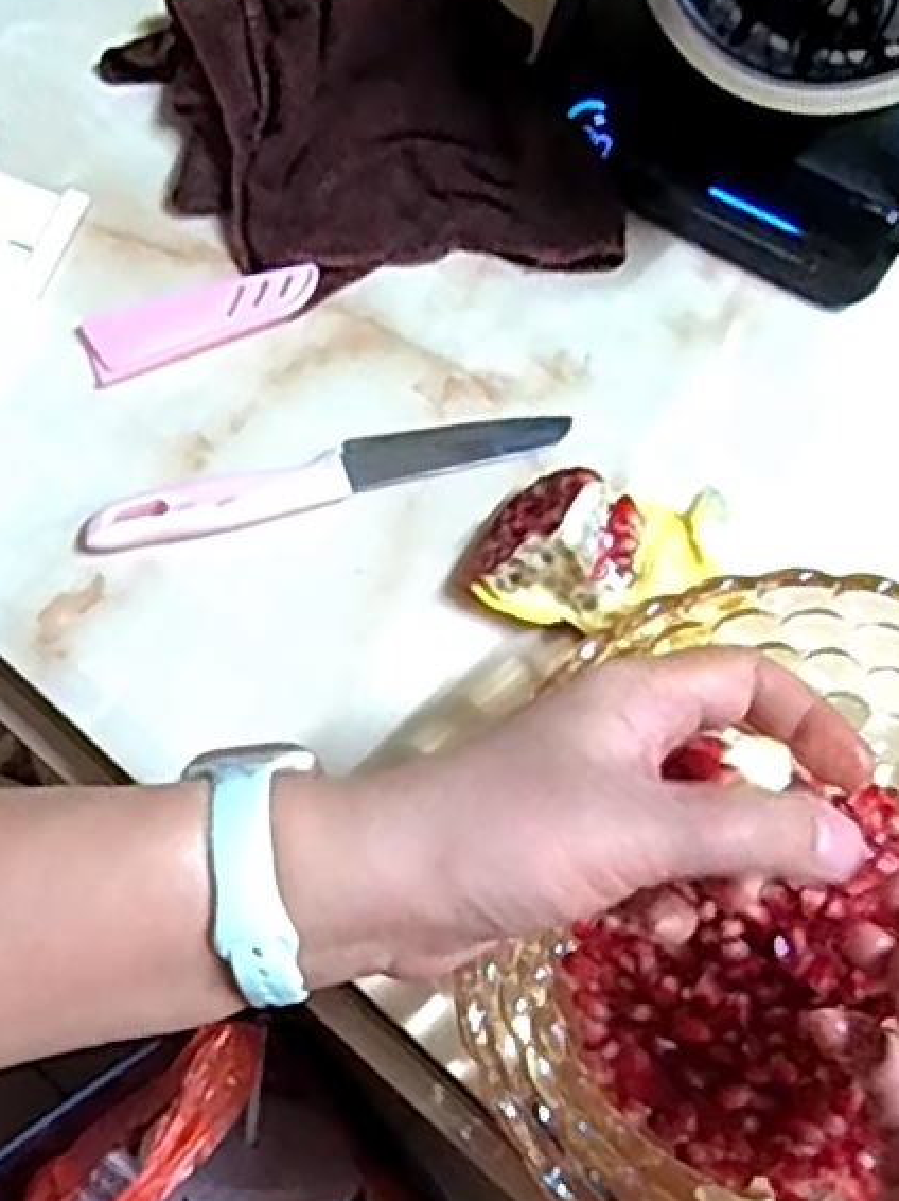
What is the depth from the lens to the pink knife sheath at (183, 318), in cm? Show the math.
Opposite edges: (86, 356), (319, 275)
Real size parallel to the image plane ≈ 10.0 cm
Size in the image = √((319 − 86)² + (356 − 275)²) = 247 px
Focal length ≈ 1230 px
Distance from the camera = focal length × real size ÷ size in the image = 1230 × 10.0 ÷ 247 = 49.8 cm
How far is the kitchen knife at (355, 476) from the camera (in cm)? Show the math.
Opposite edges: (77, 544), (569, 417)
Real size parallel to the image plane ≈ 19.8 cm
Size in the image = √((569 − 77)² + (544 − 417)²) = 508 px
Distance from the camera = focal length × real size ÷ size in the image = 1230 × 19.8 ÷ 508 = 47.9 cm
